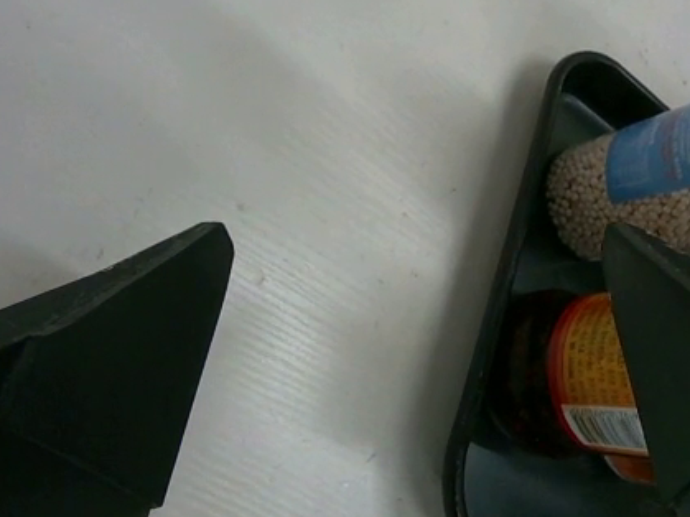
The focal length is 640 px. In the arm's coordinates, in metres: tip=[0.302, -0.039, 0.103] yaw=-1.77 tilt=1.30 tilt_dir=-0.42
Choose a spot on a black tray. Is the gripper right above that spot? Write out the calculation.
Black tray: pixel (509, 499)
Spot straight below the gripper: (257, 289)
Offset right in the picture ≈ 0.113 m
Offset up in the picture ≈ -0.074 m
Picture right, in the arm's axes = (cos(yaw), sin(yaw)) = (cos(-1.77), sin(-1.77)) = (-0.198, -0.980)
Picture up, in the arm's axes = (-sin(yaw), cos(yaw)) = (0.980, -0.198)
Move = offset right · picture right + offset up · picture up = 0.113 · (-0.198, -0.980) + (-0.074) · (0.980, -0.198) = (-0.095, -0.096) m
Target = tip + move = (0.302, -0.039) + (-0.095, -0.096) = (0.207, -0.135) m
Length of the move = √((-0.095)² + (-0.096)²) = 0.135 m
Lined up (within 0.02 m)? 0.135 ≥ 0.02, so no
